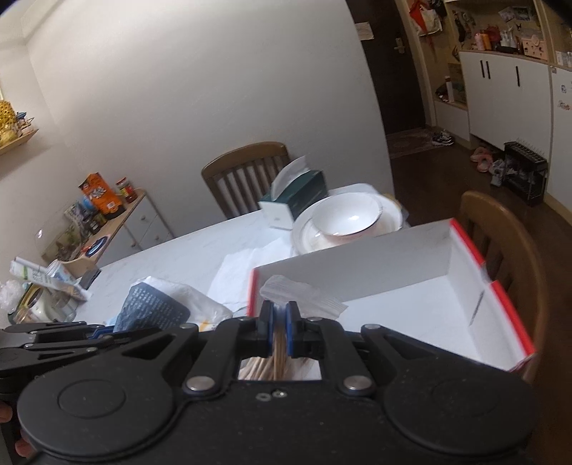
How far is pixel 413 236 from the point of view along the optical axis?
0.314m

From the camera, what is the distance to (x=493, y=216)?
1.257ft

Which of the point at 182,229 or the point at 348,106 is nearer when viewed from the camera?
the point at 348,106

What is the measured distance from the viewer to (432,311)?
0.320 meters

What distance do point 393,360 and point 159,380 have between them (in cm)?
6.0

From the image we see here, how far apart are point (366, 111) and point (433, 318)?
111.5cm

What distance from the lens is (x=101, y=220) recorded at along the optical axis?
3.765 ft

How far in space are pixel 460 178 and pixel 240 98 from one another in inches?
68.21

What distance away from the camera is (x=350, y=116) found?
113.7 centimetres

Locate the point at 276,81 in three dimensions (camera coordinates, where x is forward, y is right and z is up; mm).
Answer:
(1032, -15, 730)

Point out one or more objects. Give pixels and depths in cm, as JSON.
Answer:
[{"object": "box", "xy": [411, 286], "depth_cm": 36.4}]

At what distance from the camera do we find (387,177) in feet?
4.393

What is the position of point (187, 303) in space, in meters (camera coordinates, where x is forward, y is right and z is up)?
(0.207, -0.076, -0.049)

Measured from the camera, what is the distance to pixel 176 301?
0.668ft

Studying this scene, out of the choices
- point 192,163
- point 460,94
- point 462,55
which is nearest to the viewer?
point 192,163

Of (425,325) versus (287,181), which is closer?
(425,325)

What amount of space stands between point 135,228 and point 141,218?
0.084 meters

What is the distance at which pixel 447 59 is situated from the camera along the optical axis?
1718 millimetres
